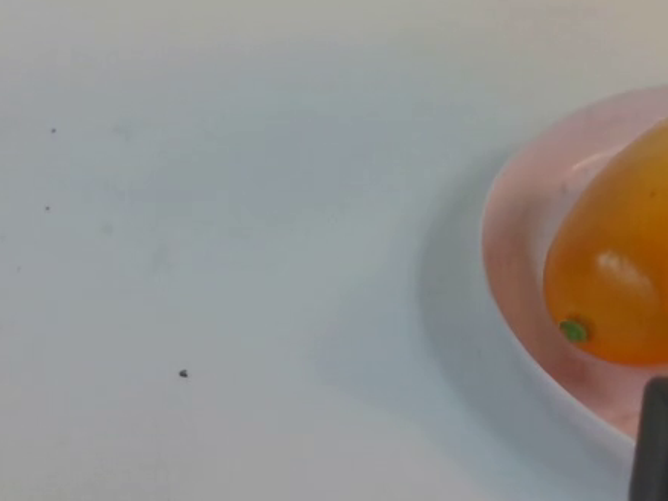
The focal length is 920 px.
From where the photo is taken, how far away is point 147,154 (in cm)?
37.9

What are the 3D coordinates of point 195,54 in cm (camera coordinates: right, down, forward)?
(-6.5, -9.3, 43.6)

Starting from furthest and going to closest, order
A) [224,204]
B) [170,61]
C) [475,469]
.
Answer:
[170,61] → [224,204] → [475,469]

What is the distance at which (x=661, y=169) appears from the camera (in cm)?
25.9

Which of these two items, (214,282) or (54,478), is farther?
(214,282)

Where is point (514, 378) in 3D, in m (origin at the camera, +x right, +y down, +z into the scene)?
(0.054, 0.039, 0.276)

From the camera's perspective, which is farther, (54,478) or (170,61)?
(170,61)

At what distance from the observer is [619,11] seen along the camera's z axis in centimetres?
43.2

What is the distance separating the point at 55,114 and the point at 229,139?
3.26 inches

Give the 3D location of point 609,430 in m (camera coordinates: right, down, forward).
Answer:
(0.075, 0.049, 0.250)

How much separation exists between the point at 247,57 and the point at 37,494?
0.769 ft

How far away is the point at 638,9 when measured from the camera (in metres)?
0.430

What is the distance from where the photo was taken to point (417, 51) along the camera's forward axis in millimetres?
422

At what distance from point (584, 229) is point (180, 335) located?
0.133 metres

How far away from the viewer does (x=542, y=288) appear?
0.898 ft

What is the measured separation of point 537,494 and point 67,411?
0.464ft

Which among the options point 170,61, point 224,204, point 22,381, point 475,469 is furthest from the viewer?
point 170,61

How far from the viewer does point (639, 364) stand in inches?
9.90

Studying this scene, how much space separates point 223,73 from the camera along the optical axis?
16.59 inches

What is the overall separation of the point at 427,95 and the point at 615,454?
0.192 metres

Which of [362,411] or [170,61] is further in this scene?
[170,61]

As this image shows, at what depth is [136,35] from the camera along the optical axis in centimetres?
45.2

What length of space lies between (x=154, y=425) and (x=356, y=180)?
12.7 centimetres
